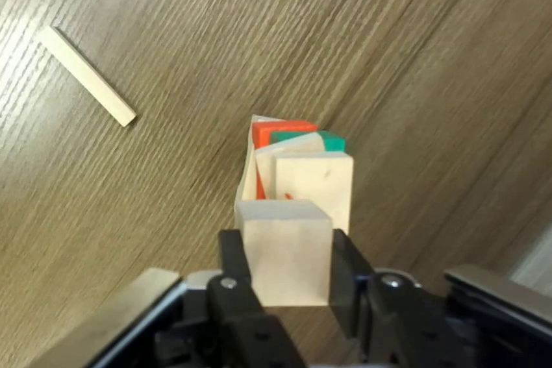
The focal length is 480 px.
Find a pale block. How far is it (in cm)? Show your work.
Pixel: (286, 227)
Edge pixels: (284, 200), (284, 306)
Span in pixels = 306 - 200 = 106 px
Actual span: about 3.8 cm
Distance from the camera = focal length * actual span / span in pixels = 480 * 3.8 / 106 = 17.2 cm
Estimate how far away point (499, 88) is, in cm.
29.7
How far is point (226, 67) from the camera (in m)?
0.288
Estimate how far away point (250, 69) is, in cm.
28.9
